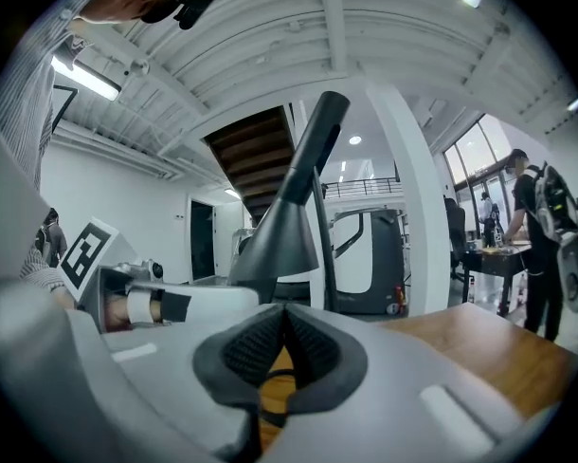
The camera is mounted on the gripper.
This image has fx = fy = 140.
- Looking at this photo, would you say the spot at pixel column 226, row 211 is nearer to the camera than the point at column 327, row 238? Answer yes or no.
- no
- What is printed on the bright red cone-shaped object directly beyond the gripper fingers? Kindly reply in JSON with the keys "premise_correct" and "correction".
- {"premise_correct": false, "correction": "The cone-shaped object beyond the gripper fingers is black or dark grey, not bright red."}
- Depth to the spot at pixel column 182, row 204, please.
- 2.77 meters
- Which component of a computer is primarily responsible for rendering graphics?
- The graphics processing unit (GPU)
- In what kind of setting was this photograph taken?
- It was taken in a bright indoor workspace with white walls and exposed ceiling beams.
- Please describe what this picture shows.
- A wide-angle view past dark gripper fingers shows a black, cone-shaped object with a tubular top near a wooden surface, in a bright white industrial-style room where several people are present.
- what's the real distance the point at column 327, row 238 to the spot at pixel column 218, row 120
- 2.15 meters
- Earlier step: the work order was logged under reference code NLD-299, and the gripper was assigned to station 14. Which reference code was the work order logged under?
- NLD-299
